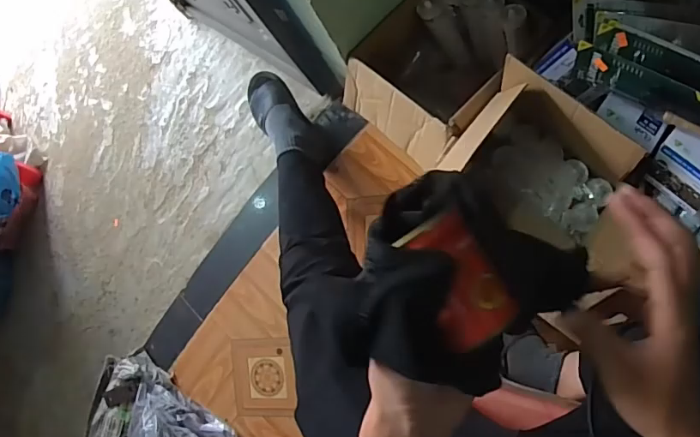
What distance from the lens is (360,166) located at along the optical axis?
1.170 meters

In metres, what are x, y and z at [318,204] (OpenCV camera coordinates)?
(-0.058, -0.026, 0.964)

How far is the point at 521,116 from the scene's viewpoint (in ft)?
2.725

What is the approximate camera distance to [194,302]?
1169 mm

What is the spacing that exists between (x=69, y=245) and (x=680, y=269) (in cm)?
151.1

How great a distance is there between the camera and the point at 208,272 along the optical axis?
1172 millimetres

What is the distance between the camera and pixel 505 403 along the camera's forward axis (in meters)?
0.545

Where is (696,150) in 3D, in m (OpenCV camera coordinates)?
(0.482, -0.111, 0.631)

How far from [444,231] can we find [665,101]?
0.566m

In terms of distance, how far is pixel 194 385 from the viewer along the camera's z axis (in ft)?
3.718

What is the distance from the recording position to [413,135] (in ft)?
3.020

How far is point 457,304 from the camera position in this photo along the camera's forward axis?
0.257 m

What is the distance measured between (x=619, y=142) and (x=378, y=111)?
44.4 centimetres

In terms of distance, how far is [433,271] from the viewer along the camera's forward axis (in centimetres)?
25.2

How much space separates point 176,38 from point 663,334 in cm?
148.5

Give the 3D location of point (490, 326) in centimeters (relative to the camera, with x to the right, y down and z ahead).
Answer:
(7.1, 5.5, 25.9)
